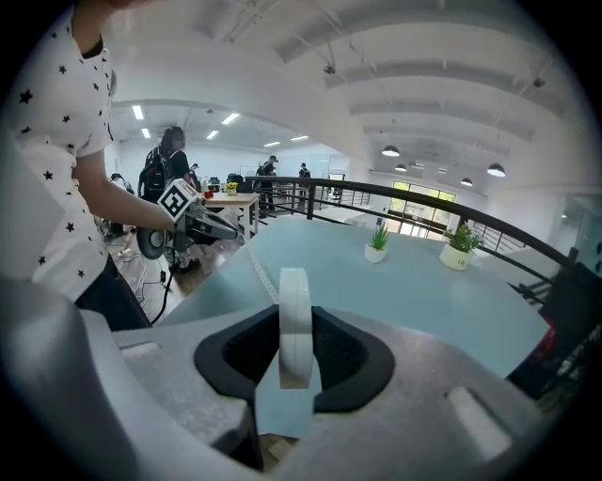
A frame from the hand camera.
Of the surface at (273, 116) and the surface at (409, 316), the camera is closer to the surface at (409, 316).
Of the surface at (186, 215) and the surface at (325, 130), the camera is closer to the surface at (186, 215).
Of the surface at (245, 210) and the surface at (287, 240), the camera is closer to the surface at (287, 240).
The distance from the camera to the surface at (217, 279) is 29.4 cm.
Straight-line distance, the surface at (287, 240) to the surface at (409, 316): 42.7 cm.
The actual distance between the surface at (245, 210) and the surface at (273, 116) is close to 239.6 cm.
